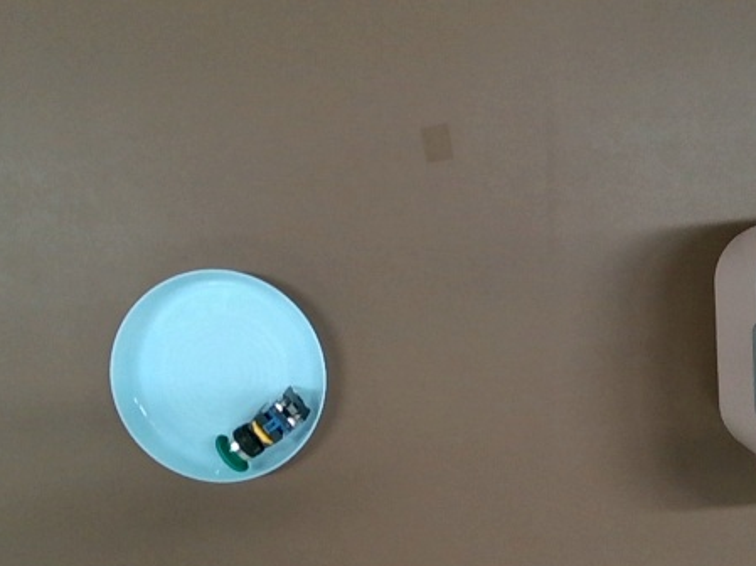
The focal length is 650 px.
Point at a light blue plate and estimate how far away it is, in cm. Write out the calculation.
Pixel: (212, 344)
Endpoints: (141, 298), (295, 453)
Apparent size = √((295 − 141)² + (453 − 298)²) = 218 px
Physical size ≈ 18.6 cm
Distance = focal length × physical size / apparent size = 650 × 18.6 / 218 = 55.5 cm
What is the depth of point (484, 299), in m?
0.57
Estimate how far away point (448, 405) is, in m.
0.58
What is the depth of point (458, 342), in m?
0.57
